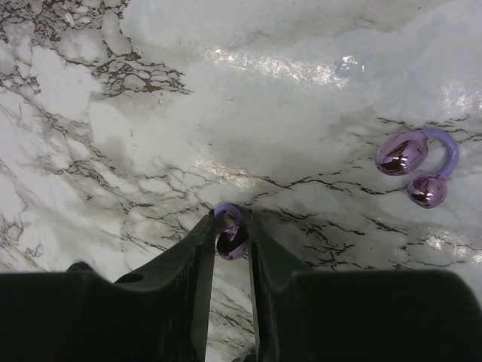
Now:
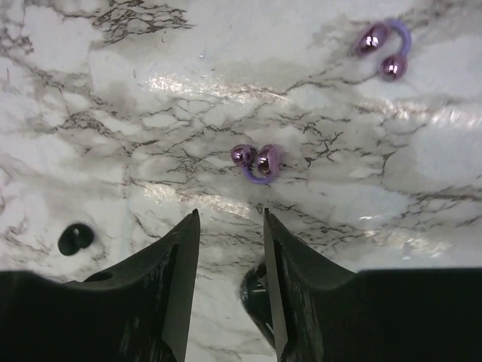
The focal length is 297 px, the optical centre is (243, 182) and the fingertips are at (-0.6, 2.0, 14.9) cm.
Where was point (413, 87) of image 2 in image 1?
[453, 213]
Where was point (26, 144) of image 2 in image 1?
[38, 179]
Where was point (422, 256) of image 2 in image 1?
out of view
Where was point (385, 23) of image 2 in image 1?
[424, 132]
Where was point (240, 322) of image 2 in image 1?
out of view
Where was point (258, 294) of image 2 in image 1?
out of view
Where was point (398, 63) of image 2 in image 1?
[435, 188]
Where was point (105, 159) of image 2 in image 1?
[104, 210]
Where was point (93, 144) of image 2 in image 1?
[94, 193]
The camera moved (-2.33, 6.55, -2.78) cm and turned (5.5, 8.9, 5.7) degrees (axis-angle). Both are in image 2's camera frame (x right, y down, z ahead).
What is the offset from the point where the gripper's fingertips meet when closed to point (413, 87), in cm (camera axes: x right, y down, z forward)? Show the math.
In image 1: (453, 213)
Lens distortion: small
Without the rotation = (453, 213) rotated by (-5.5, -8.9, -5.7) degrees = (395, 221)
Disparity in y = 221 - 87 = 134 px
Pixels from centre = 221 - 182 = 39 px
Depth = (focal length × move down - pixels from centre × move ahead) / disparity = (297 × 6.55 - 39 × (-2.78)) / 134 = (1945.35 - (-108.42)) / 134 = 2053.77 / 134 = 15.3 cm
Right of the camera = (x - centre x) × depth / focal length = (413 - 243) × 15.3 / 297 = 8.8 cm
Down from the camera = (y - centre y) × depth / focal length = (87 - 182) × 15.3 / 297 = -4.9 cm
From the fingertips = (right, down, depth) - fingertips = (8.8, -4.9, 15.3) - (-0.6, 2.0, 14.9) = (9.4, -6.9, 0.4) cm
Between the fingers? no
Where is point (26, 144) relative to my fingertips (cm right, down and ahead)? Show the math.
In image 1: (38, 179)
Lens distortion: small
Without the rotation = (38, 179) rotated by (-5.5, -8.9, -5.7) degrees = (-39, 235)
Disparity in y = 235 - 144 = 91 px
Pixels from centre = 235 - 182 = 53 px
Depth = (focal length × move down - pixels from centre × move ahead) / disparity = (297 × 6.55 - 53 × (-2.78)) / 91 = (1945.35 - (-147.34)) / 91 = 2092.69 / 91 = 23.0 cm
Right of the camera ≈ -17.0 cm
Down from the camera ≈ -3.0 cm
From the fingertips = (right, down, depth) - fingertips = (-17.0, -3.0, 23.0) - (-0.6, 2.0, 14.9) = (-16.4, -5.0, 8.1) cm
Between the fingers? no
